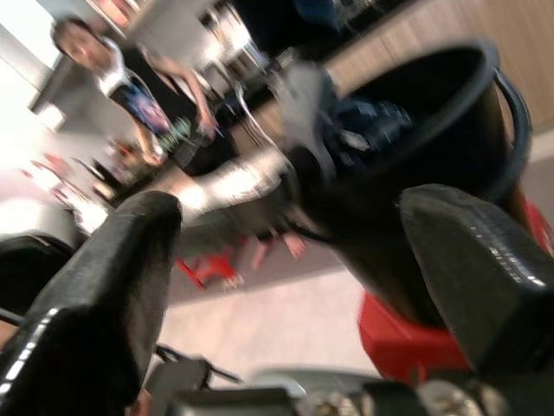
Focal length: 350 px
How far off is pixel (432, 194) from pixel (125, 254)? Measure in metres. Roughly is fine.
Approximately 0.07 metres.
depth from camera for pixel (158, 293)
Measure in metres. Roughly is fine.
Approximately 0.08 metres.
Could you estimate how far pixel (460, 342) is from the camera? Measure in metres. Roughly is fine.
Approximately 0.08 metres.
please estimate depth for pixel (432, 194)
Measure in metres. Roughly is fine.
Approximately 0.09 metres.
